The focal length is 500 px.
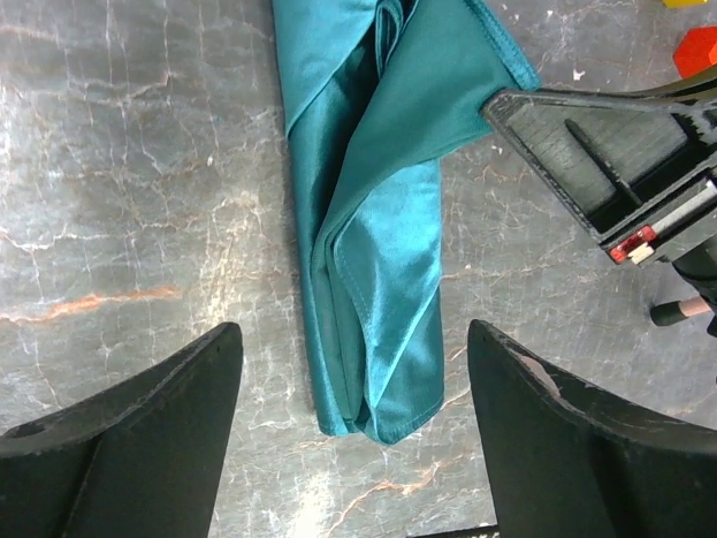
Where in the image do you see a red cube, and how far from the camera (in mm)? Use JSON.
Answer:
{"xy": [702, 48], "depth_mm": 343}

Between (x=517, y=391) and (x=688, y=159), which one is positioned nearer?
(x=517, y=391)

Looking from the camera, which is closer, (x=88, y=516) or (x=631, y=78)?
(x=88, y=516)

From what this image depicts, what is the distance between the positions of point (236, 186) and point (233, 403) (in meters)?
0.126

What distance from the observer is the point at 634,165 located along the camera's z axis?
0.218 meters

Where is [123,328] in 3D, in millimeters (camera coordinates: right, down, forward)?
(-109, 28, 230)

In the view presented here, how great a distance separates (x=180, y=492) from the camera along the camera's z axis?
0.097 metres

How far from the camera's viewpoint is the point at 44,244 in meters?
0.205

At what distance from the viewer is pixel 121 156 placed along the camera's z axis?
209 mm

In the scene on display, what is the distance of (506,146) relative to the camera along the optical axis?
30.9cm

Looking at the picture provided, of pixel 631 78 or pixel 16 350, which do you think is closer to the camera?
pixel 16 350

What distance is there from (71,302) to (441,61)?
0.195 metres

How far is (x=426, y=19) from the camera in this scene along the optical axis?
0.726 feet

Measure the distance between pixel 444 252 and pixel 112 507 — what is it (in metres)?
0.258

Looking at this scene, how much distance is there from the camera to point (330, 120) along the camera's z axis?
9.22 inches

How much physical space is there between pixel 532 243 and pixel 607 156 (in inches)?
5.15

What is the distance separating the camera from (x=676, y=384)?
1.691ft

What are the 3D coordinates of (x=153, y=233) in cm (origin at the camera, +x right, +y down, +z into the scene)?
(-9.2, -1.6, 22.4)
